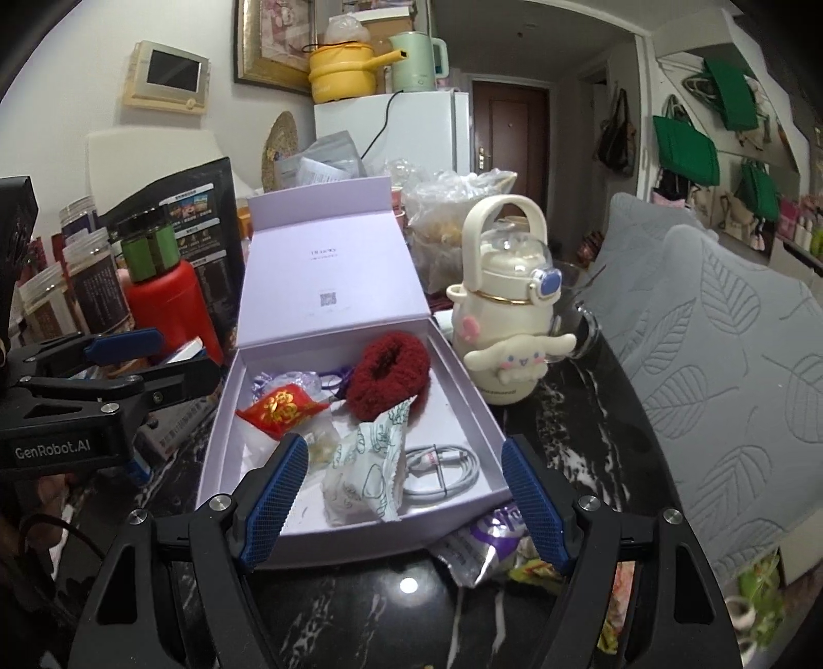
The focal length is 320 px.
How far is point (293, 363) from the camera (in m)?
0.34
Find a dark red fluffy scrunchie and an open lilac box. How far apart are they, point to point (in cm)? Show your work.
Dark red fluffy scrunchie: pixel (386, 376), depth ≈ 29.3 cm
Open lilac box: pixel (462, 385), depth ≈ 27.7 cm
Offset across the image ≈ 6.9 cm
Depth offset = 29.3 - 27.7 = 1.6 cm
Total distance = √(offset across the image² + depth offset²) = √(6.9² + 1.6²) = 7.1 cm
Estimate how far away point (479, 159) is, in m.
3.16
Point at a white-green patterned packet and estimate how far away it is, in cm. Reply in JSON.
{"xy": [365, 475], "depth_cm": 17.2}
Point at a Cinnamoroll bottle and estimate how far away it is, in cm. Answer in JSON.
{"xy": [507, 319], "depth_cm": 24.7}
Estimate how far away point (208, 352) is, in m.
0.35
